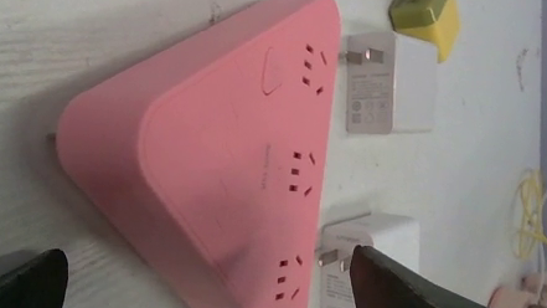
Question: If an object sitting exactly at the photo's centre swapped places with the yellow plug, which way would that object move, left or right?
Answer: Right

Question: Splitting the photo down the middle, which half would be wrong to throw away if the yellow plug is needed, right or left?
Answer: Right

